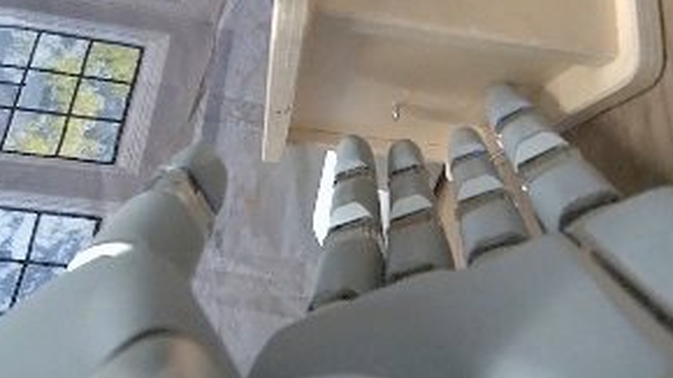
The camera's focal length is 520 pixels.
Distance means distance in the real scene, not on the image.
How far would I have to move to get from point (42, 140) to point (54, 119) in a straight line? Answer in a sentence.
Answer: I'd say 2.9 centimetres.
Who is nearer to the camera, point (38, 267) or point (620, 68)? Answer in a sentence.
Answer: Point (620, 68) is the nearer one.
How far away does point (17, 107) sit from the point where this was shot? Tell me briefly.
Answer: Depth: 66.8 centimetres.
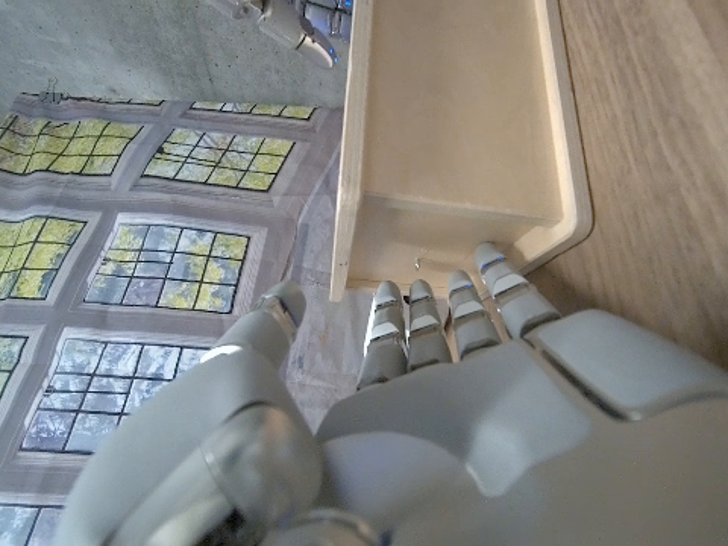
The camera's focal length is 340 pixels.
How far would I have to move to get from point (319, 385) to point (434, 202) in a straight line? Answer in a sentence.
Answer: I'd say 56.3 centimetres.
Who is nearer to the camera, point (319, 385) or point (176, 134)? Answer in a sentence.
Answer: Point (319, 385) is the nearer one.
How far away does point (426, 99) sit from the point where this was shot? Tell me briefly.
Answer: Depth: 14.7 centimetres.
